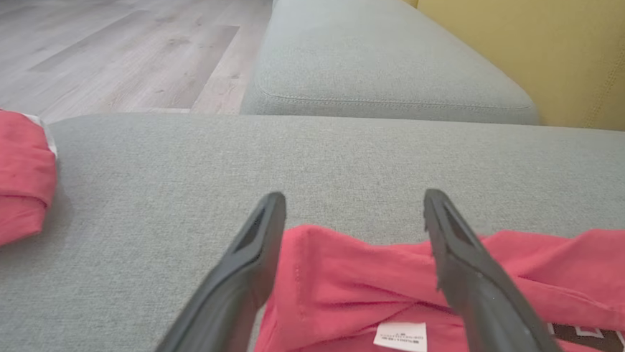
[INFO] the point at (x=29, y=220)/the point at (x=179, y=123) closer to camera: point at (x=29, y=220)
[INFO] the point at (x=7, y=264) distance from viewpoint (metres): 0.245
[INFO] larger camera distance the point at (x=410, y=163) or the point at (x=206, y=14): point at (x=206, y=14)
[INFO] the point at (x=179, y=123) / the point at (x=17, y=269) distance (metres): 0.222
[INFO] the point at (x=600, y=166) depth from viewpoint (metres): 0.348
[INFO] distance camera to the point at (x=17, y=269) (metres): 0.242
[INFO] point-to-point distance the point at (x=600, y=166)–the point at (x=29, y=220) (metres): 0.511
